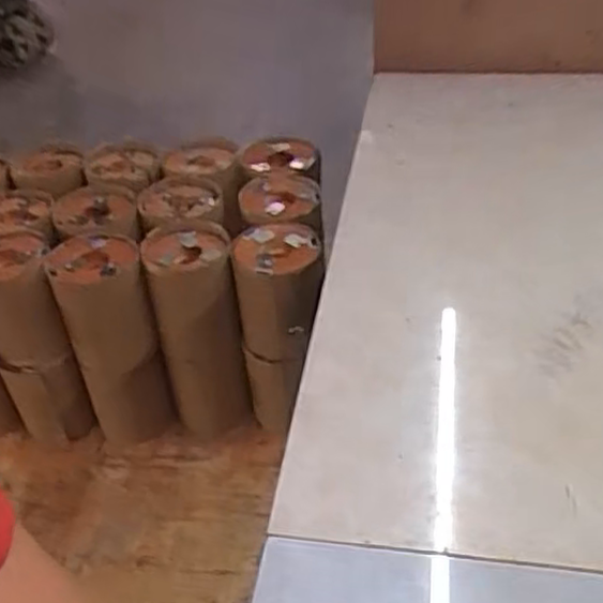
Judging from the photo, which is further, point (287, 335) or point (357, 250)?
point (287, 335)

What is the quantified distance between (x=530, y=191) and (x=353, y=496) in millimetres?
362

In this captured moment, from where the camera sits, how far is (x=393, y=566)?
1.317ft

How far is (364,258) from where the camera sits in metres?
0.657

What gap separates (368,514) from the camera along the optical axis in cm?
42.8

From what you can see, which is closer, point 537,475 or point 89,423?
point 537,475

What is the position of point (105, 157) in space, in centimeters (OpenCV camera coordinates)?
(-22.4, -15.9, 91.0)

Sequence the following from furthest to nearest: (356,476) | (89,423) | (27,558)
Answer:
(89,423)
(356,476)
(27,558)

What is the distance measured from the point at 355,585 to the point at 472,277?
29.2 centimetres

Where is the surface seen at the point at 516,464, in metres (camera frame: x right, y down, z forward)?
(0.129, 0.099, 0.456)

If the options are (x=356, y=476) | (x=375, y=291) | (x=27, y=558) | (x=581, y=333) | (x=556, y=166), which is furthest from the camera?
(x=556, y=166)

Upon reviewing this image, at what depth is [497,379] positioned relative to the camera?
51.9cm

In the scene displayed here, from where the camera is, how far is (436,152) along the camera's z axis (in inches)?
29.63

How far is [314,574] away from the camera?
15.69 inches

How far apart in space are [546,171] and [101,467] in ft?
1.746

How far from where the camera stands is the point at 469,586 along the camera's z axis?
392 millimetres

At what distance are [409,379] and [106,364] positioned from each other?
351mm

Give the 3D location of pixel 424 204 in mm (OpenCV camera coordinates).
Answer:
(108, -82, 699)

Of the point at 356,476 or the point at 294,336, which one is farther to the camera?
the point at 294,336

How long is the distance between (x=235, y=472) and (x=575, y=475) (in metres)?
0.424

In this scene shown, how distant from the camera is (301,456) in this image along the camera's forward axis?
0.466 metres

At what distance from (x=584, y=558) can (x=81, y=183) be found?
0.666 m

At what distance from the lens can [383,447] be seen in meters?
0.468
